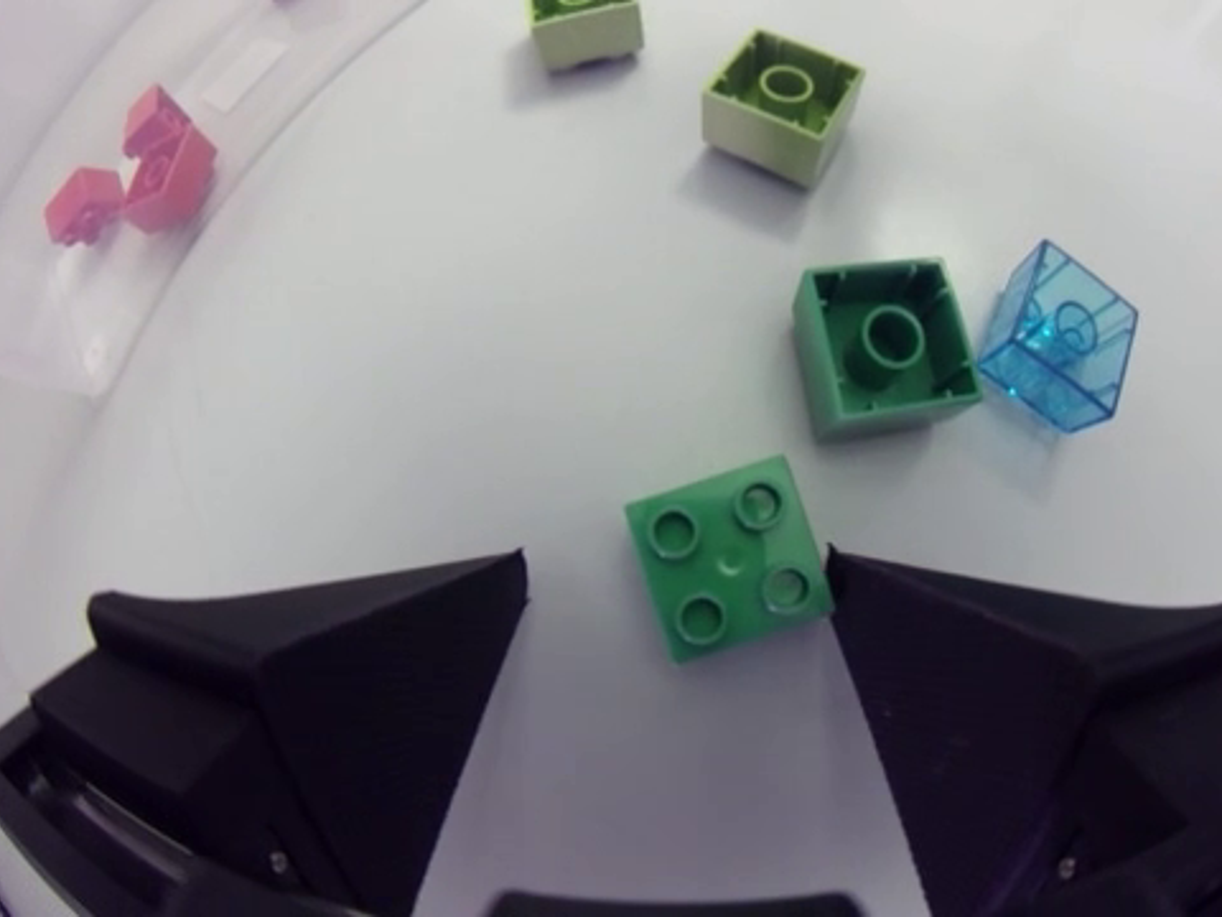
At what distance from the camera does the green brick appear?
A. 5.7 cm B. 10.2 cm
B

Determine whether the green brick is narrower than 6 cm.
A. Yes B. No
A

